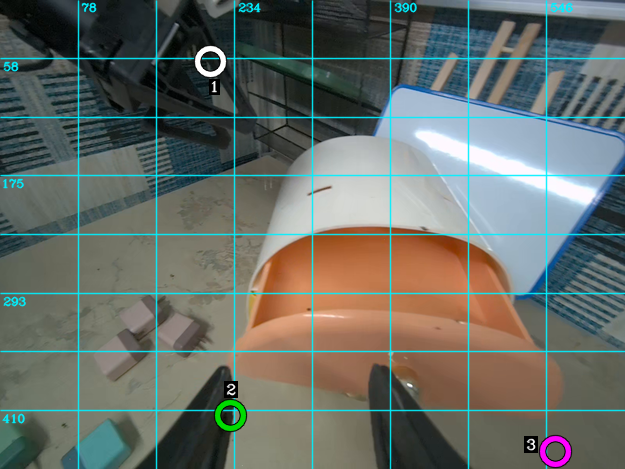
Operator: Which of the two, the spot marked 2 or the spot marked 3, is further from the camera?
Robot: the spot marked 3
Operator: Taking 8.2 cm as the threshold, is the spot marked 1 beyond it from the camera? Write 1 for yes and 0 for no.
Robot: 1
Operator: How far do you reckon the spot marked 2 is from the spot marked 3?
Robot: approximately 42.7 cm
